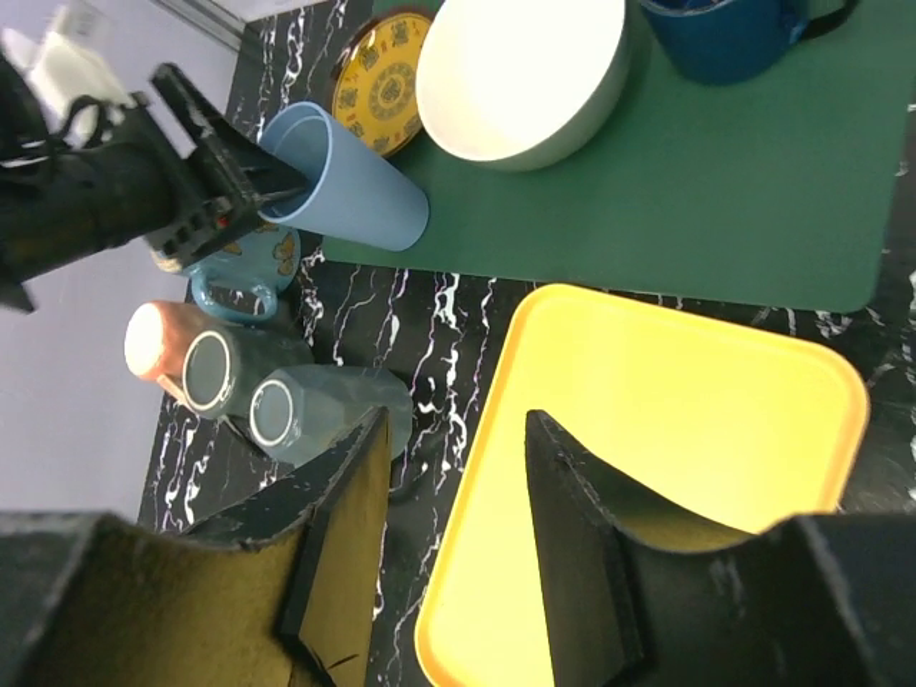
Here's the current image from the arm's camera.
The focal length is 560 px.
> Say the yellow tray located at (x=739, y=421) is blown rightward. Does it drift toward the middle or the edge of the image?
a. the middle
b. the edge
b.
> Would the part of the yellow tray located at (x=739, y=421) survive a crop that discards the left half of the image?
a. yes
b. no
a.
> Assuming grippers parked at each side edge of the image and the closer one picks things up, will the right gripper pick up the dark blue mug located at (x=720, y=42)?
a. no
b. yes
b.
